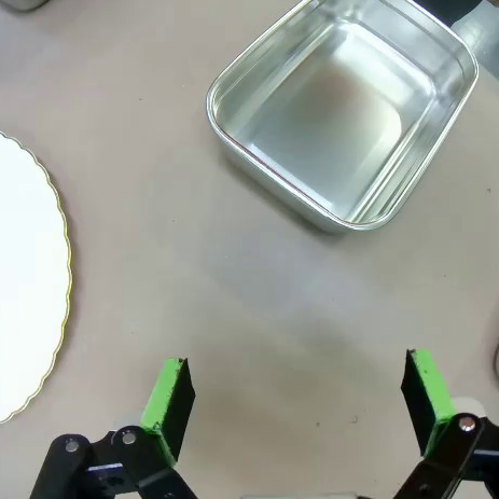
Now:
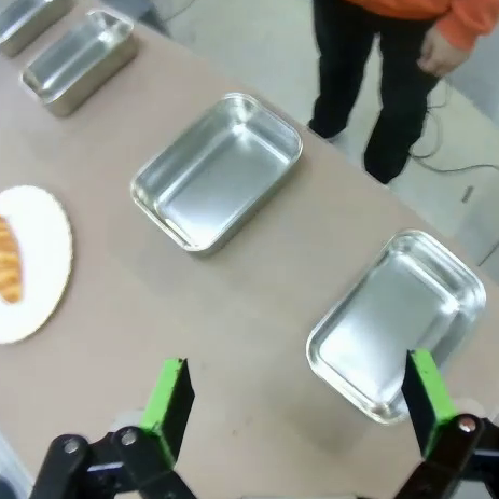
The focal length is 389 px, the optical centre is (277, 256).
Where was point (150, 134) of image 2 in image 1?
[194, 28]
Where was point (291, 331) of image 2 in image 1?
[471, 339]
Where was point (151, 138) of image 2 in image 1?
[197, 34]
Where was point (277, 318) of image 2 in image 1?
[453, 323]
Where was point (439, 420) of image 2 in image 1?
on the gripper
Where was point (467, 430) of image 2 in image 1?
on the gripper
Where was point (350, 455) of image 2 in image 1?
out of view
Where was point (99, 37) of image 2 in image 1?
out of view
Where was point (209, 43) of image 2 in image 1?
out of view
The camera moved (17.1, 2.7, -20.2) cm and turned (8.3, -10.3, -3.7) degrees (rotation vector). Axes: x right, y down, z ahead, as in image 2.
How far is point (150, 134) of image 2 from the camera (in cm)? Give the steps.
In image 1: (194, 28)
Lens distortion: too large to triangulate
Depth ≈ 49.9 cm
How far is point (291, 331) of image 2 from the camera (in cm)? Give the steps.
In image 1: (471, 339)
Lens distortion: too large to triangulate
Depth ≈ 42.6 cm
